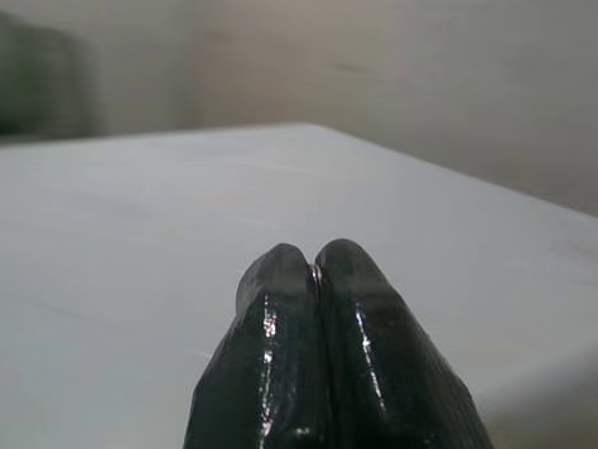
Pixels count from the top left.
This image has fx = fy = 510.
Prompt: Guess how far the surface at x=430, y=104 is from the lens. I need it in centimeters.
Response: 94.0 cm

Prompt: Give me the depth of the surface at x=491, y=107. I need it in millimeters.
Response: 857 mm

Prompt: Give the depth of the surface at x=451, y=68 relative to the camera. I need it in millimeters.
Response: 895 mm

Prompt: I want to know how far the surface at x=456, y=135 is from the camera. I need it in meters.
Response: 0.907 m

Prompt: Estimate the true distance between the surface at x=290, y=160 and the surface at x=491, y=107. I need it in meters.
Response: 0.341 m

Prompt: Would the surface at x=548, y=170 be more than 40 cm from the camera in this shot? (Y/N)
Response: Y

